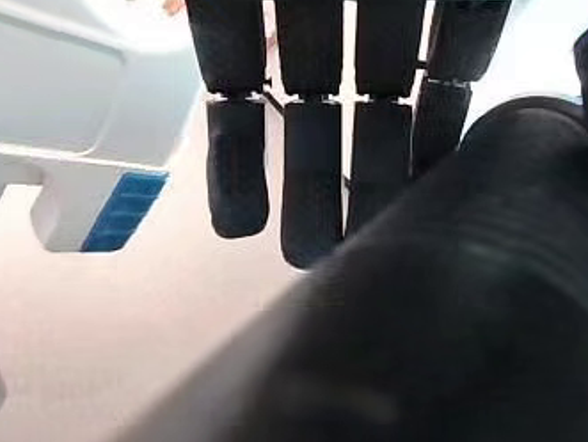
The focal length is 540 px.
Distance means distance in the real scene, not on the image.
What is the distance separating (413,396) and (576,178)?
0.046 m

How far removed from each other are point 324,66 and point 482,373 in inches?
3.68

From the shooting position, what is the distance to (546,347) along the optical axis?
0.050 meters

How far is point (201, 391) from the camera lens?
0.072 metres

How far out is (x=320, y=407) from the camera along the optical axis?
5.5 cm

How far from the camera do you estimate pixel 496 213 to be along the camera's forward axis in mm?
67

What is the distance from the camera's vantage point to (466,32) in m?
0.117

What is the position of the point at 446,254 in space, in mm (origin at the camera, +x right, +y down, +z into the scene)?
(18, 4, 61)

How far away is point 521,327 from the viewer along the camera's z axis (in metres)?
0.052

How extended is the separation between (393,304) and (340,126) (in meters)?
0.083

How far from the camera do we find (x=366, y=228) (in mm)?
77

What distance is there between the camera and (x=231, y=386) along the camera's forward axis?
0.225ft

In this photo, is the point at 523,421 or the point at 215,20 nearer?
the point at 523,421

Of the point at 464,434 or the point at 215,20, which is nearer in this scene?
the point at 464,434

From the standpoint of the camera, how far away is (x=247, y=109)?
138mm

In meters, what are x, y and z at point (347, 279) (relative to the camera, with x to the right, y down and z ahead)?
(0.007, 0.007, 0.065)

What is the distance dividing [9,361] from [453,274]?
0.742 m

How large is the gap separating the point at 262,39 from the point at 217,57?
0.037ft

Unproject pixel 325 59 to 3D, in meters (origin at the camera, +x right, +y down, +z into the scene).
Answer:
(0.008, -0.038, 0.124)

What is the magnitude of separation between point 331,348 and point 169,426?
25 millimetres
